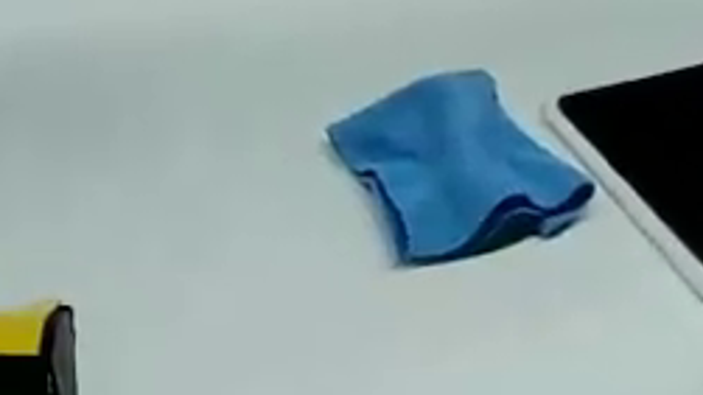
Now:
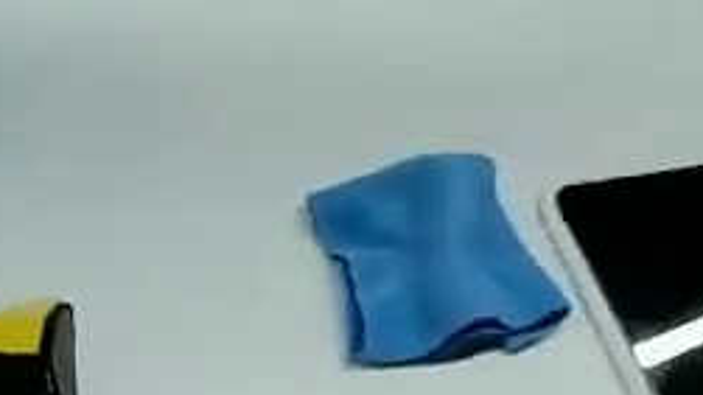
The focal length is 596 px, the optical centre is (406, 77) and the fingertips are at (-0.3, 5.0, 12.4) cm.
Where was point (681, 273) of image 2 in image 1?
[695, 156]
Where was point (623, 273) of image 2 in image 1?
[638, 162]
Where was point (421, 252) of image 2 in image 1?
[440, 154]
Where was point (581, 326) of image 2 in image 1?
[608, 207]
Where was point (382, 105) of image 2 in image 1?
[378, 53]
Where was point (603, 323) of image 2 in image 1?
[629, 203]
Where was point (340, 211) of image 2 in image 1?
[360, 134]
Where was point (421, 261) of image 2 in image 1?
[442, 162]
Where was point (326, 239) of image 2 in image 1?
[351, 160]
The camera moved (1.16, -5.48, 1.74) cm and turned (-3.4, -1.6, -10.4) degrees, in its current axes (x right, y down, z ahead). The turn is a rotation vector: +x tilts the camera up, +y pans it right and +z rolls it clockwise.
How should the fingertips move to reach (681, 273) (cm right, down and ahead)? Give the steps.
Match in image 1: (695, 156)
Lens distortion: too large to triangulate
Depth: about 30.0 cm
Right of the camera: about 15.7 cm
Down from the camera: about 11.1 cm
Offset = (right, down, depth) - fingertips = (15.7, 11.1, 30.0) - (-0.3, 5.0, 12.4) = (16.0, 6.1, 17.6) cm
Would the fingertips close on that exact spot? no
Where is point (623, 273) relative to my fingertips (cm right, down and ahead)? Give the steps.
Match in image 1: (638, 162)
Lens distortion: too large to triangulate
Depth: about 28.9 cm
Right of the camera: about 11.5 cm
Down from the camera: about 10.4 cm
Offset = (right, down, depth) - fingertips = (11.5, 10.4, 28.9) - (-0.3, 5.0, 12.4) = (11.8, 5.4, 16.5) cm
Would the fingertips close on that exact spot? no
